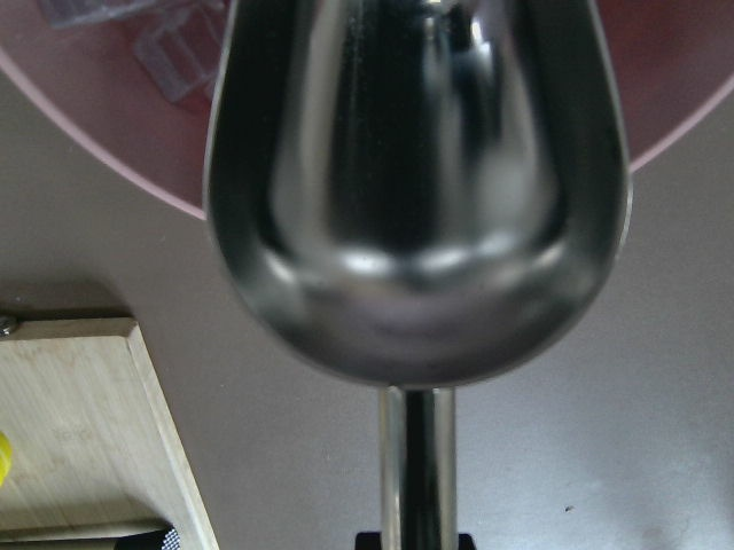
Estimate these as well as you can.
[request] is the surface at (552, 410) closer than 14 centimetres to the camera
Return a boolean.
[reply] false
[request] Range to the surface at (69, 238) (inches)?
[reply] 10 inches
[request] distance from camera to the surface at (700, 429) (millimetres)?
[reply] 357 millimetres
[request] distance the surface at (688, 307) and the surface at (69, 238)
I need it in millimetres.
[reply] 328 millimetres
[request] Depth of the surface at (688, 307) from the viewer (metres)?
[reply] 0.30 metres
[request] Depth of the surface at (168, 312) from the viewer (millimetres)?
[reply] 282 millimetres
